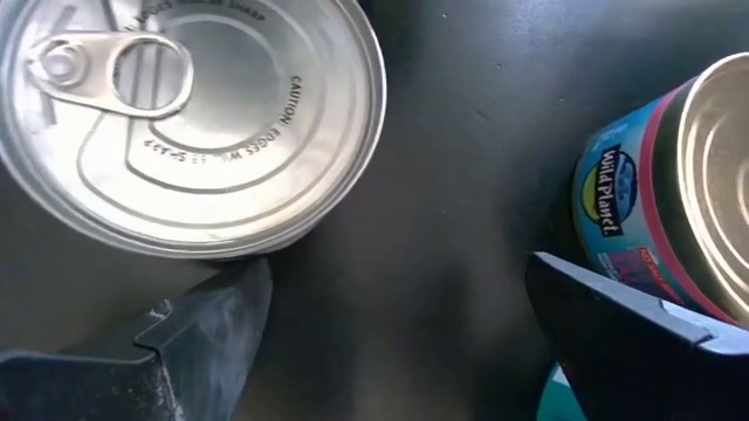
the silver lid at (x=204, y=181) lateral offset ... 49 mm left
required lateral move for the tin at (x=661, y=186) ... right
tool-frame up/down offset to the silver lid at (x=204, y=181) ... 32 mm up
the tin at (x=661, y=186) up/down from approach axis (gripper frame) ... 26 mm up
